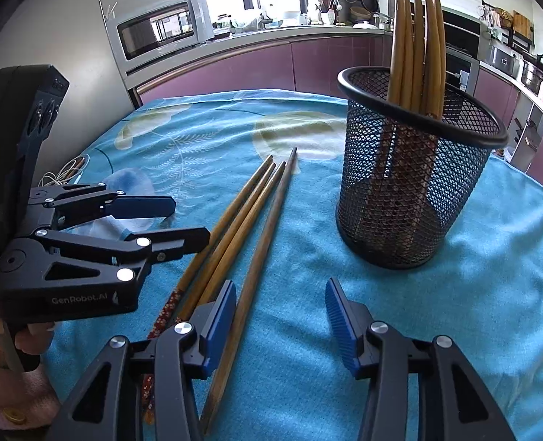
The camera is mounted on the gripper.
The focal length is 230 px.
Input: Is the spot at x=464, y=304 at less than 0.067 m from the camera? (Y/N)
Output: N.
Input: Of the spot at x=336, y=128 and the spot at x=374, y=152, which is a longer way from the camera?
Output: The spot at x=336, y=128, it's more distant.
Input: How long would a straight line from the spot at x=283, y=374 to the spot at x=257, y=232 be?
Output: Estimated: 0.096 m.
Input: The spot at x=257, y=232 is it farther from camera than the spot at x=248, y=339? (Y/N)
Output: Y.
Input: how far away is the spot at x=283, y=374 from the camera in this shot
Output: Maybe 0.098 m.
